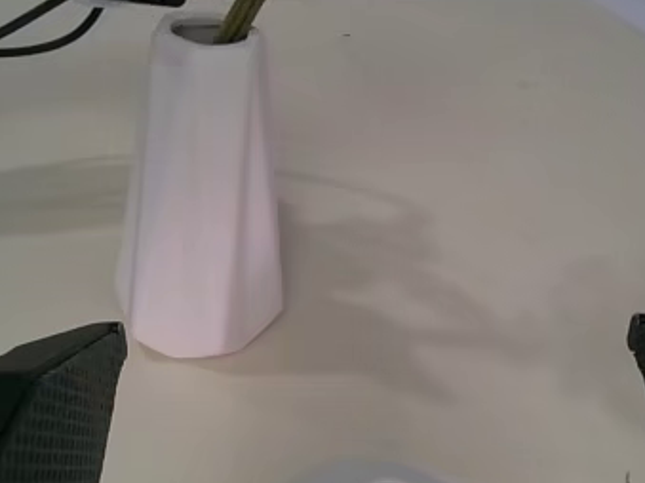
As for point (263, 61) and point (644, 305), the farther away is point (644, 305).
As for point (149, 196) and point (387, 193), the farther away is point (387, 193).
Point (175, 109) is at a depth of 0.28 m.
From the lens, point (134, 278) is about 0.31 m away.
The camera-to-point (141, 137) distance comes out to 0.29 m.
